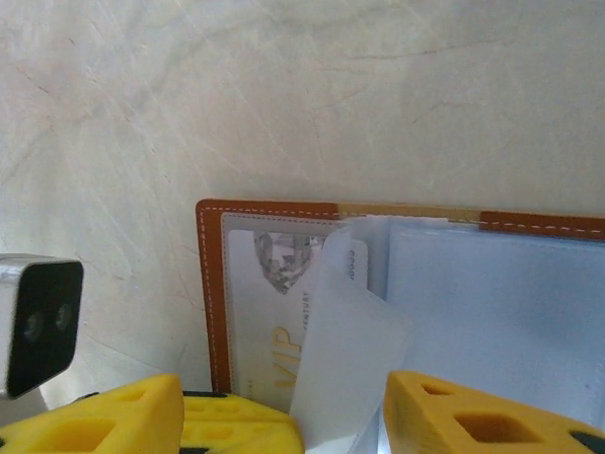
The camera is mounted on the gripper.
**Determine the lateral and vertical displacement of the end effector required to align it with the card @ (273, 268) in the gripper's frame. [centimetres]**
You'd go 0.3 centimeters to the left and 0.1 centimeters up.

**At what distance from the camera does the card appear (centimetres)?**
Roughly 14.4 centimeters from the viewpoint.

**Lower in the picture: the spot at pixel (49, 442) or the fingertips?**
The spot at pixel (49, 442) is lower in the picture.

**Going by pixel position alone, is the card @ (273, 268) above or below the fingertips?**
The card @ (273, 268) appears above the fingertips in the image.

